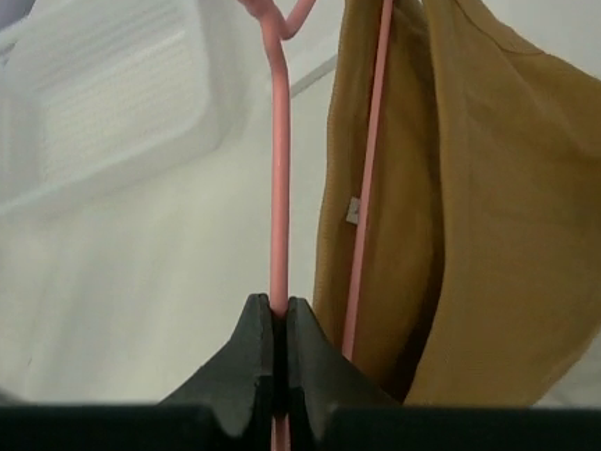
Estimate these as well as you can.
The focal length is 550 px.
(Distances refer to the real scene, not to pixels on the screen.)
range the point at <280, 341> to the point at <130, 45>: 710 mm
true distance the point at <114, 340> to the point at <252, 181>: 238 mm
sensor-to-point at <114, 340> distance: 610 mm
